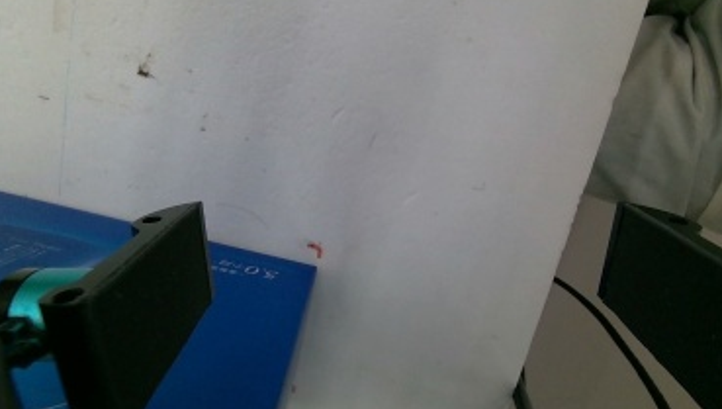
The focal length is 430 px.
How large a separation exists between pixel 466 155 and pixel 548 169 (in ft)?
0.161

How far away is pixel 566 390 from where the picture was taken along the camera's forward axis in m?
1.057

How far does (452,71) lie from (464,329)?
0.156 metres

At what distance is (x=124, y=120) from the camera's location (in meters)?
0.239

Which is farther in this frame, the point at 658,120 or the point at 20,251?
the point at 658,120

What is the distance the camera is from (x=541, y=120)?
0.239m

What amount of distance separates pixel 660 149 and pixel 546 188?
0.171 metres

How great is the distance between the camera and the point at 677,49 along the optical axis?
0.353 metres

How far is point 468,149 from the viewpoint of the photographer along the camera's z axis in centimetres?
24.2

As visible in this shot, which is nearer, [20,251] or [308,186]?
[20,251]

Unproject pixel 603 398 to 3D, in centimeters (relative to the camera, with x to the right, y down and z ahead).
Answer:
(62.0, 49.5, 106.1)

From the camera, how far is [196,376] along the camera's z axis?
147mm

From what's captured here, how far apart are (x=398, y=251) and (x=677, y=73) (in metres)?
0.288

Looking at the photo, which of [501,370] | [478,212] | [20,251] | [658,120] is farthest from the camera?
[658,120]

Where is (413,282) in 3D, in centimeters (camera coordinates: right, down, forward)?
(3.2, 4.8, 25.9)

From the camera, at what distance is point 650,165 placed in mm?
349

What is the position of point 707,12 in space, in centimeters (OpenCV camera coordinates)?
(29.3, -16.3, 35.4)

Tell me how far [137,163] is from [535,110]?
0.746 feet

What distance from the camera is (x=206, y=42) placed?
0.230m

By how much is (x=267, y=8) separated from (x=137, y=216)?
0.139 m

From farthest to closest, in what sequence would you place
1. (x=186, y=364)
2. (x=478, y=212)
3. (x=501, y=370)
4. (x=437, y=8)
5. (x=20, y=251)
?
1. (x=501, y=370)
2. (x=478, y=212)
3. (x=437, y=8)
4. (x=20, y=251)
5. (x=186, y=364)

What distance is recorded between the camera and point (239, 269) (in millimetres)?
227

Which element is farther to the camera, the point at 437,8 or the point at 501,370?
the point at 501,370
